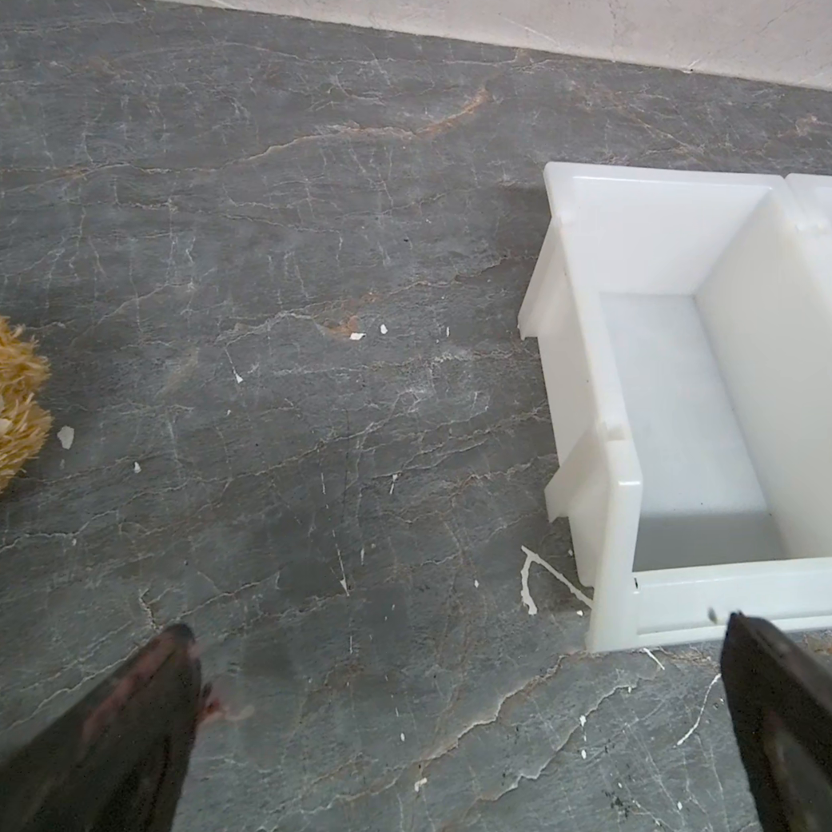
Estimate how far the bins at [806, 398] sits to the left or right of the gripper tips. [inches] 5.7 in right
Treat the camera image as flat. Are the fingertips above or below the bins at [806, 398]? below
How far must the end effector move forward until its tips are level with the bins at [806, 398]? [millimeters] 138 mm
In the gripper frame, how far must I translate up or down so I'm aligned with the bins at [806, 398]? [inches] 1.2 in down
